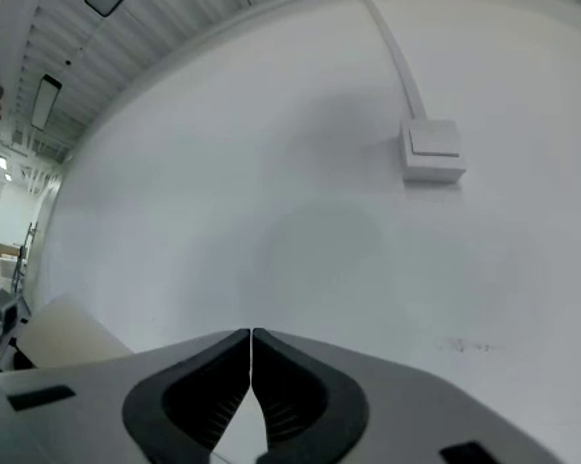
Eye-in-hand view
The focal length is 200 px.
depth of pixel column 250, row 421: 9.6 inches
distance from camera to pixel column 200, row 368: 2.5 inches
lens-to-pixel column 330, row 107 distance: 14.1 inches
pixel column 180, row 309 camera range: 13.4 inches
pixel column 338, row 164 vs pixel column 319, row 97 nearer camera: pixel column 338, row 164
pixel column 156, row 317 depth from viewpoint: 14.0 inches
